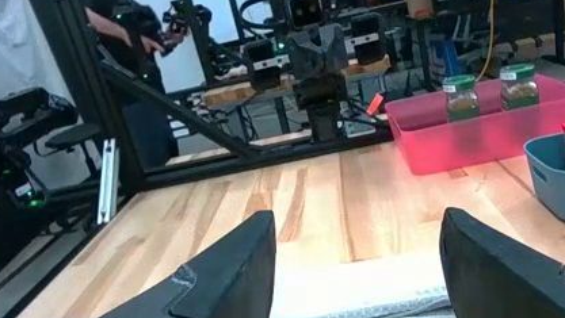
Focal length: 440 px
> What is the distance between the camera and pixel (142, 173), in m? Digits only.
0.829
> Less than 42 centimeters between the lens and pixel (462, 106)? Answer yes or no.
No
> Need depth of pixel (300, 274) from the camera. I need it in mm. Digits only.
401
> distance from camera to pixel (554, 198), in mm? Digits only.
399
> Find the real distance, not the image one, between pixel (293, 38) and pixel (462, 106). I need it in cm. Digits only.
24.9
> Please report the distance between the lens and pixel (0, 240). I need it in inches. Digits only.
118.2
